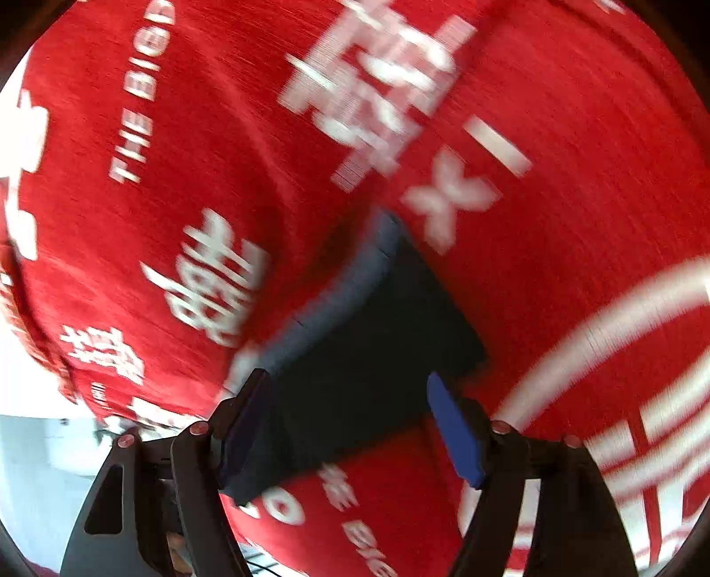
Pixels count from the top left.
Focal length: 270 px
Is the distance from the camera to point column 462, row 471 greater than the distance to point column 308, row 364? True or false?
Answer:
false
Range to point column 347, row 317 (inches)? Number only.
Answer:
10.1
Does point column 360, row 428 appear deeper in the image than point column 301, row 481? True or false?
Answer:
false
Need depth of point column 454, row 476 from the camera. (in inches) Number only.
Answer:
7.0
